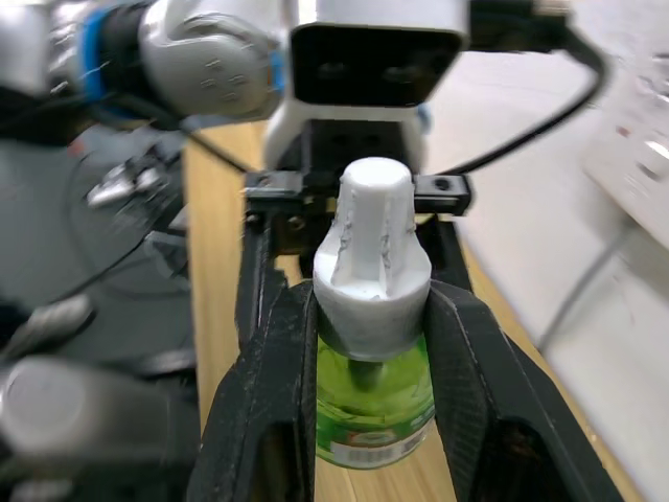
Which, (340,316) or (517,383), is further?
(340,316)

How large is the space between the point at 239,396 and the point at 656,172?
0.882 feet

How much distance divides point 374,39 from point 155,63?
0.145 m

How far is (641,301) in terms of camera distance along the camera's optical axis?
11.03 inches

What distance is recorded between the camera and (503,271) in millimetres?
431

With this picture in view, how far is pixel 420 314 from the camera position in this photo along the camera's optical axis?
9.1 centimetres

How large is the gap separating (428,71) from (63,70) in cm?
20.8

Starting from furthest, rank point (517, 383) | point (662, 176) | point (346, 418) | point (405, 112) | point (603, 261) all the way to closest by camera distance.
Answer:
point (603, 261) → point (662, 176) → point (405, 112) → point (346, 418) → point (517, 383)

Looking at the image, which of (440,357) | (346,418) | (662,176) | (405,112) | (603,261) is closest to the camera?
(440,357)

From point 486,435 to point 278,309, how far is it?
0.043m

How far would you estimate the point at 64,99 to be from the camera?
0.227 m

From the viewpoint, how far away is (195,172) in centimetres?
56.2

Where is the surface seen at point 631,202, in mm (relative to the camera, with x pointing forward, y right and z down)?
(248, 185, -28)

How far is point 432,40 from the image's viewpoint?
103 mm

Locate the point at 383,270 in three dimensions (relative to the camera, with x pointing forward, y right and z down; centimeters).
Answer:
(8.5, 1.0, 0.5)

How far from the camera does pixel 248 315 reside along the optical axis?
12.3 cm

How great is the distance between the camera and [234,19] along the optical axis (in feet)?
0.590

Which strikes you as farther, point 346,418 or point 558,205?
point 558,205

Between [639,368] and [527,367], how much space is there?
11.98 inches

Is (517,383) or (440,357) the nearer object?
(517,383)

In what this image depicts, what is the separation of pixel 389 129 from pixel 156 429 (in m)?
0.404

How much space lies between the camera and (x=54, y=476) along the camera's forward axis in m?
0.329

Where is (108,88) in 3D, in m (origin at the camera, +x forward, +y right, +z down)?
(0.217, -0.122, -0.086)
